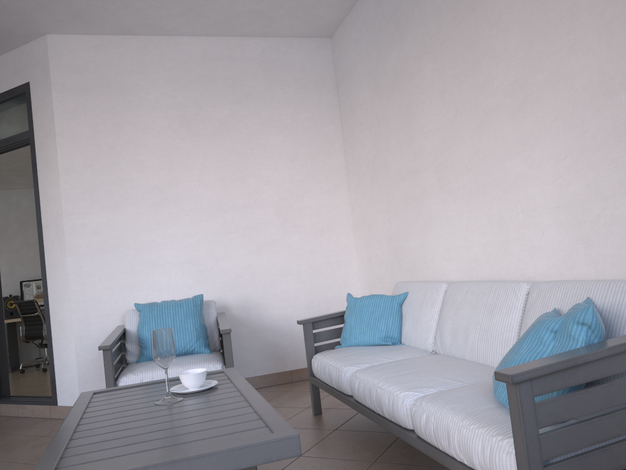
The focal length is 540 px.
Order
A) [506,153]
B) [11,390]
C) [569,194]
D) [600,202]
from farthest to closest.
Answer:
[11,390], [506,153], [569,194], [600,202]

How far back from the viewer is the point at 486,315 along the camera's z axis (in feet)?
8.13

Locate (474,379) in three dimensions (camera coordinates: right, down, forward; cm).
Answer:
(67, 60, 224)

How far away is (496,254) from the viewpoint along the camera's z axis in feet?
9.20

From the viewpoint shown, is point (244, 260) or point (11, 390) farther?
point (11, 390)

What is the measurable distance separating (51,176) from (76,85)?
724 mm

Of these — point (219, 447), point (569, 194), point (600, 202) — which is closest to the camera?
point (219, 447)

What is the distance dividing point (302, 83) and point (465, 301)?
2.71m

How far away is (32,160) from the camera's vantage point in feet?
13.8

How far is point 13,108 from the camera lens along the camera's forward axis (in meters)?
4.36

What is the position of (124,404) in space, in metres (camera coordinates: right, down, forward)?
(-0.75, 0.68, 2.17)

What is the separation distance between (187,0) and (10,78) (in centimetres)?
165

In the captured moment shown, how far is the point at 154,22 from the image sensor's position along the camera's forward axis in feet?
13.5

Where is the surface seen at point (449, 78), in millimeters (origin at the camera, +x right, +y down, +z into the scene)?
(769, -884, 3067)

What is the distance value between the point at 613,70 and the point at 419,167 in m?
1.55

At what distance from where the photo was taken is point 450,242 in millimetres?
3216

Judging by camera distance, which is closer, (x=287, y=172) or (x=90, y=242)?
(x=90, y=242)

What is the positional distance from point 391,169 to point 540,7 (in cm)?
167

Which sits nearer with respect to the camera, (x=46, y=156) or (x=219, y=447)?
(x=219, y=447)

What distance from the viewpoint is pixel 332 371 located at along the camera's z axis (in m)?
2.96

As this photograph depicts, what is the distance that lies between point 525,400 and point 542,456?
16cm

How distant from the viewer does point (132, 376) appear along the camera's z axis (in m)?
3.34

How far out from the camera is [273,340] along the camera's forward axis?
442 cm
